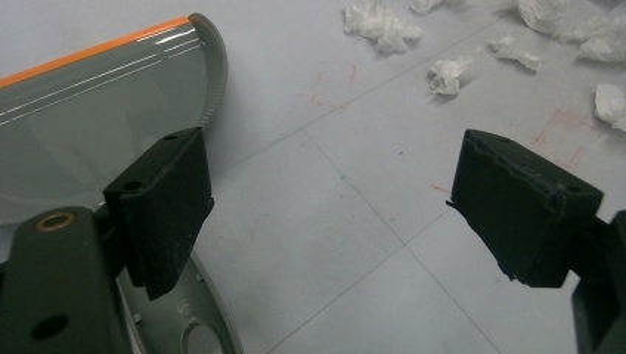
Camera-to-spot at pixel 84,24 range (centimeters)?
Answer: ~24.5 centimeters.
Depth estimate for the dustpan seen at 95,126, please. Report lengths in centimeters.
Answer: ~19.7 centimeters.
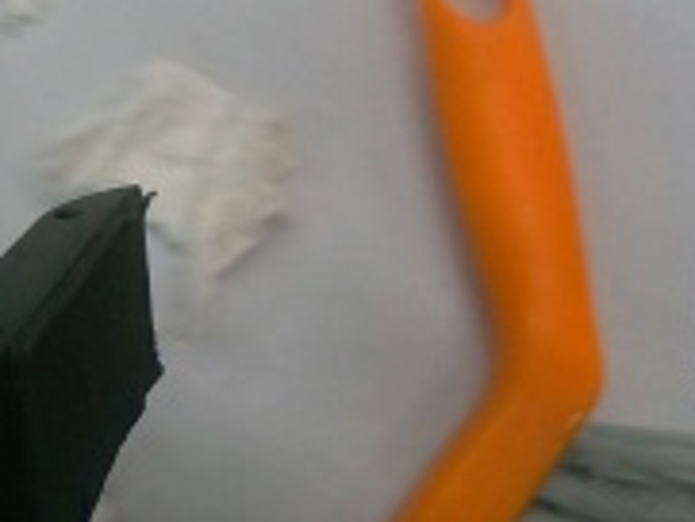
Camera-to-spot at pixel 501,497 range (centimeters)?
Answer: ~15.4 centimeters.
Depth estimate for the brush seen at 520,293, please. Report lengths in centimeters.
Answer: ~16.0 centimeters.
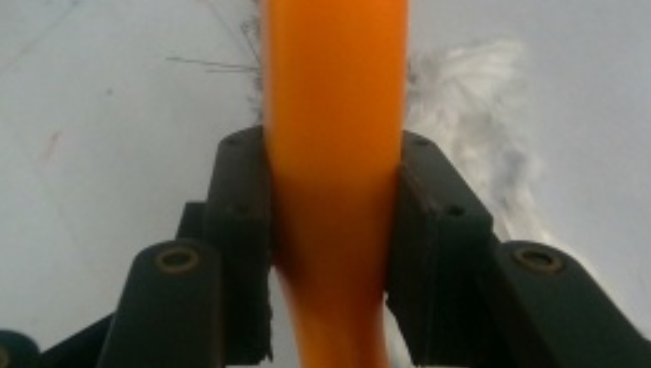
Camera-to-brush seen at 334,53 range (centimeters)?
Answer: ~8.2 centimeters.
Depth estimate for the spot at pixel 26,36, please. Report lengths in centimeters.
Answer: ~20.4 centimeters.
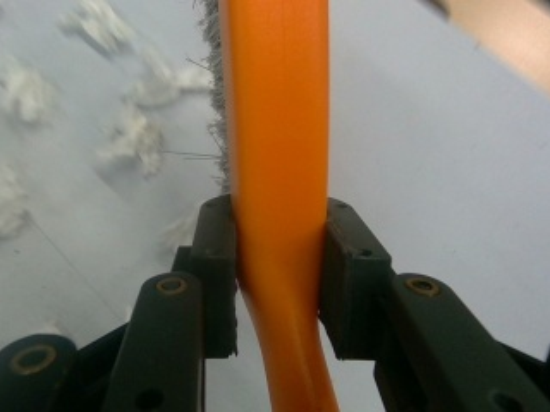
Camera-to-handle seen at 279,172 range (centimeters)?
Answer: ~8.5 centimeters.
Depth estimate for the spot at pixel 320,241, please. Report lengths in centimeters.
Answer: ~9.1 centimeters.
